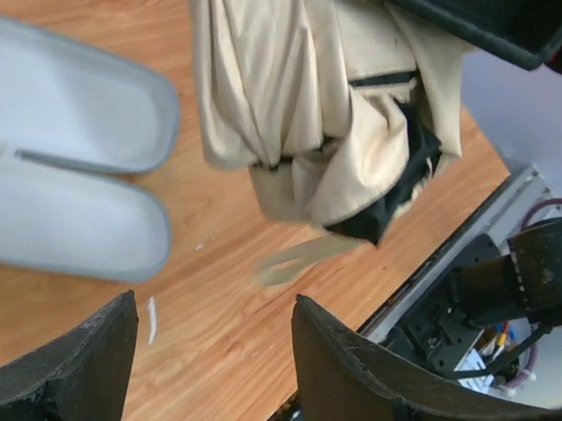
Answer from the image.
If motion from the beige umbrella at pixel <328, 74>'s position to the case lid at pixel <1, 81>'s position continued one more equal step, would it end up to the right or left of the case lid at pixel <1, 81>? Left
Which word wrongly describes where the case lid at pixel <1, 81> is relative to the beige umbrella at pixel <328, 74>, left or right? Right
